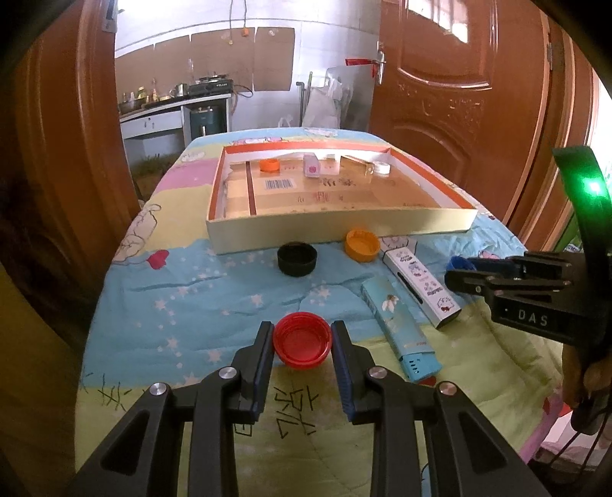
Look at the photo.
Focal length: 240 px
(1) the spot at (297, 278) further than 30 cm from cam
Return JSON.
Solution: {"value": false}
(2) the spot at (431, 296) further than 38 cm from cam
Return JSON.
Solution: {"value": false}
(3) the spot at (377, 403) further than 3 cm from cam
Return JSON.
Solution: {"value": true}
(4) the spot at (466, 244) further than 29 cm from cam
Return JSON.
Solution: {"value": false}
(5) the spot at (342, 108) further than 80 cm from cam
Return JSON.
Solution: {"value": true}
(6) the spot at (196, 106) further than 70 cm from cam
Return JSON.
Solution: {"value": true}
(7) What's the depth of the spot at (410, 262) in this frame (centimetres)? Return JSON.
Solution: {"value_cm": 18.2}
